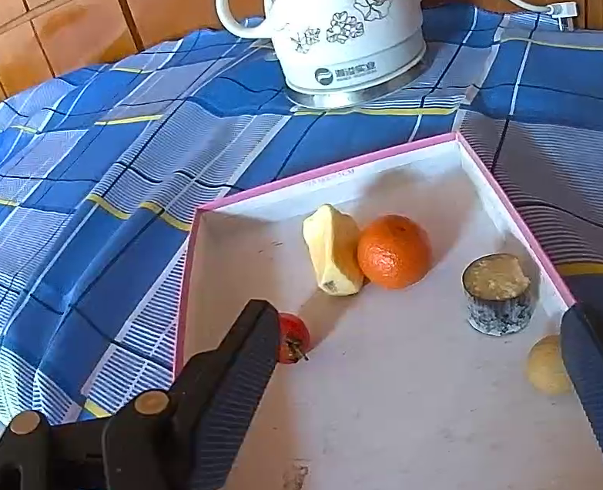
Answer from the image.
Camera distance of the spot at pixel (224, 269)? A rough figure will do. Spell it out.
Three hundred twelve millimetres
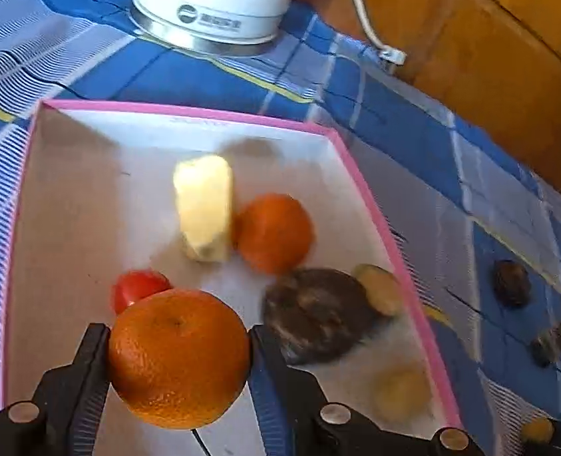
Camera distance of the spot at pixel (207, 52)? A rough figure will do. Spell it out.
Three hundred forty millimetres
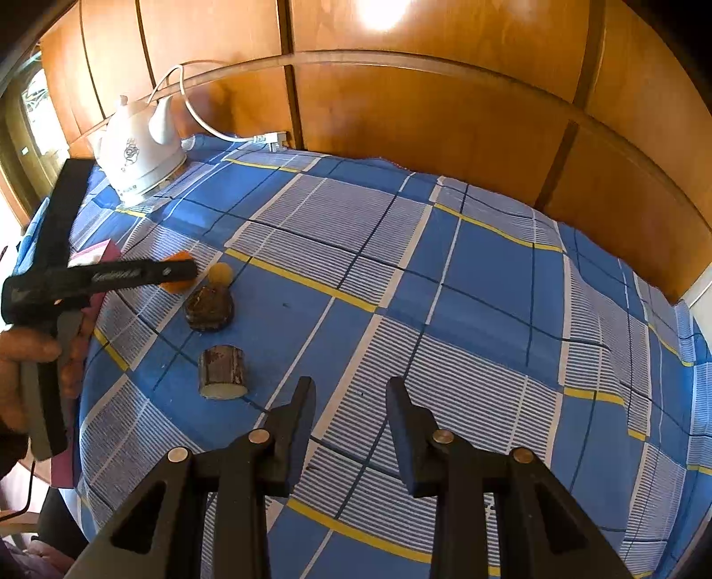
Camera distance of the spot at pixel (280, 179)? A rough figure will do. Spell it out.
Three hundred twenty-four millimetres
